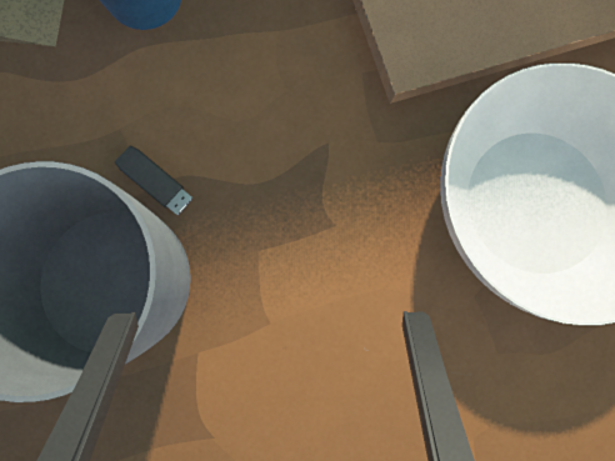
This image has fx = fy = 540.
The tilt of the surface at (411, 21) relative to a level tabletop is 0°.
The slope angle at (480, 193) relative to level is 0°.
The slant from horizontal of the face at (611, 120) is 55°.
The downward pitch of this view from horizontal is 83°.
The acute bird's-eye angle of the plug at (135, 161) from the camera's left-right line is 40°.
